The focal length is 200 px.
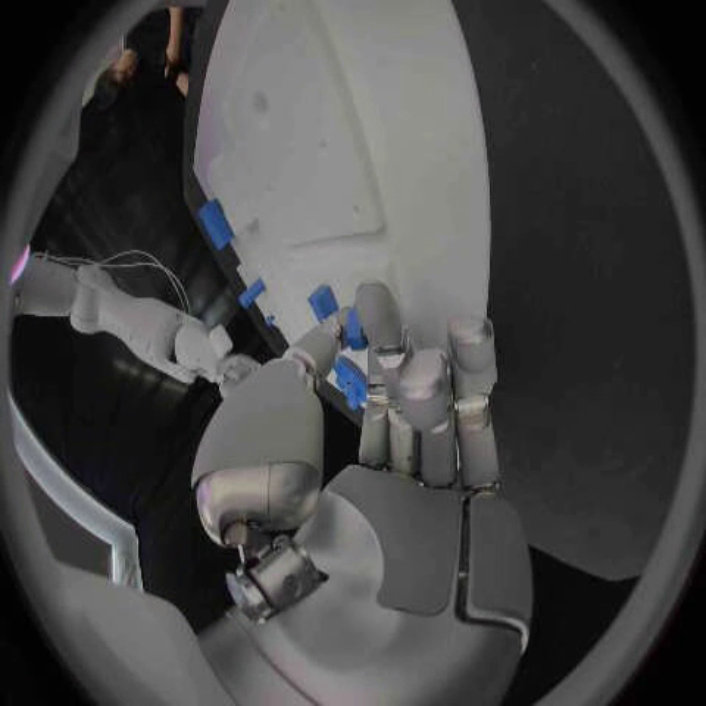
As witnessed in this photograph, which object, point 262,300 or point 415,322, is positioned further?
point 262,300

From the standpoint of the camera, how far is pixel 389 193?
0.08 m

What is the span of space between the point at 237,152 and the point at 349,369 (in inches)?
8.21

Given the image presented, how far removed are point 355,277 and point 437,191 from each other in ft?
0.22

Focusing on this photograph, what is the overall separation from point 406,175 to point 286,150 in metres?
0.07

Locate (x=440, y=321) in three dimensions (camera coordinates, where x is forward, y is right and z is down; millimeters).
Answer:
(109, 49, -15)

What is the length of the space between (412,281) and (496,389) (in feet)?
0.26

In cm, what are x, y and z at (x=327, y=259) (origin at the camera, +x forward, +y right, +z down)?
(14.1, -2.2, -5.7)

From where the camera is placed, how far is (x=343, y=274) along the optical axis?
130 millimetres

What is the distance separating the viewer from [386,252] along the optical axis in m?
0.10

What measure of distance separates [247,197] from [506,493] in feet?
1.26

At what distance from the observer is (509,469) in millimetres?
144

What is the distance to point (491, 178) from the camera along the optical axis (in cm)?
5.1

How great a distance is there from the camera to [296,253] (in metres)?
0.17

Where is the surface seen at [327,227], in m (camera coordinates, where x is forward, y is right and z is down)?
(0.110, -0.018, -0.062)

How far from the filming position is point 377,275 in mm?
111

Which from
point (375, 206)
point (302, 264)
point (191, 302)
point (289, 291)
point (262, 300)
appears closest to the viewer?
point (375, 206)

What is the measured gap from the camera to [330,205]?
97 mm

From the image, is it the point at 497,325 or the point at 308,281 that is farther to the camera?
the point at 308,281

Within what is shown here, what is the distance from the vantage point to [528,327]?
73 mm

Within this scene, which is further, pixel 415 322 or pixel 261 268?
pixel 261 268

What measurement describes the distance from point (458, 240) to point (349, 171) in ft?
0.18

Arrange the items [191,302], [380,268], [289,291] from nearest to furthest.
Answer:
[380,268], [289,291], [191,302]
